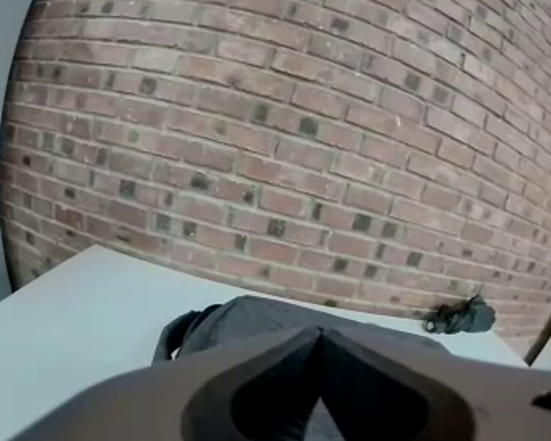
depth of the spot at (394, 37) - 16.1 inches
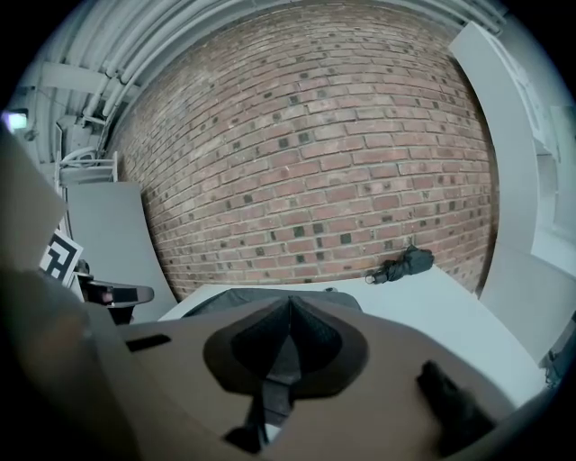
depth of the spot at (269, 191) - 20.6 inches
